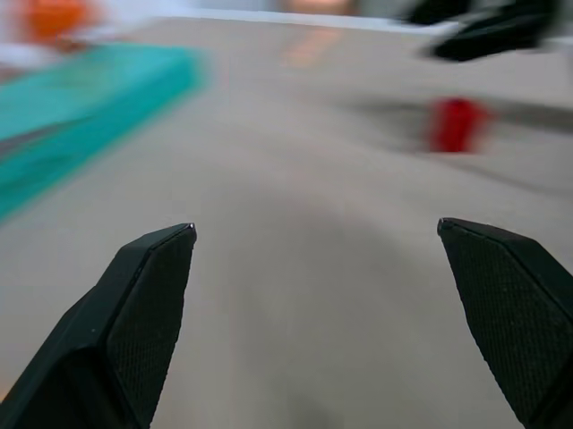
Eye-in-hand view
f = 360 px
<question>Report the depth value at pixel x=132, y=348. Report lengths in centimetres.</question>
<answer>Pixel x=132, y=348 has a depth from the camera of 6.3 centimetres.</answer>
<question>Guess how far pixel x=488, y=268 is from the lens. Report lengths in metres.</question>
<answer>From the viewpoint of this photo, pixel x=488, y=268 is 0.078 metres away.</answer>
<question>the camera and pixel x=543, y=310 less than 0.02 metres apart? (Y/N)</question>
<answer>N.</answer>
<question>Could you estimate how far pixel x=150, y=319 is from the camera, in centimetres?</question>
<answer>Pixel x=150, y=319 is at a depth of 6.9 centimetres.</answer>
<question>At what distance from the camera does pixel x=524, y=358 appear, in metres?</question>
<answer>From where the picture was taken, pixel x=524, y=358 is about 0.066 metres away.</answer>
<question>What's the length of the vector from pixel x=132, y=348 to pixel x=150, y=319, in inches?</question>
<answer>The distance from pixel x=132, y=348 to pixel x=150, y=319 is 0.3 inches.</answer>
